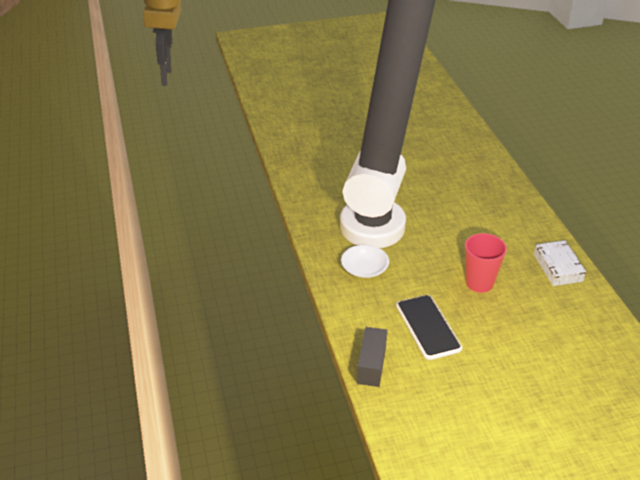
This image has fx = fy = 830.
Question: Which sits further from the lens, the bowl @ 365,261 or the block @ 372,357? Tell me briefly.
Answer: The bowl is further away.

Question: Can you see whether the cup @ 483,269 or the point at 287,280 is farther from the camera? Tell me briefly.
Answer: That's the point at 287,280.

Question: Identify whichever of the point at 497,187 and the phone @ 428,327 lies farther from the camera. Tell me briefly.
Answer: The point at 497,187 is the farther one.

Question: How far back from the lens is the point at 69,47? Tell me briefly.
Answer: 4.25 m, roughly.

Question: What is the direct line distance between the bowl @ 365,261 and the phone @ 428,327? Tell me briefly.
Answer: Best guess: 0.21 m.

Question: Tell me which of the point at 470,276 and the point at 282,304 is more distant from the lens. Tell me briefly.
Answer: The point at 282,304 is deeper.

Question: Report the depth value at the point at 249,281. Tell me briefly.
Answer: Its depth is about 2.93 m.

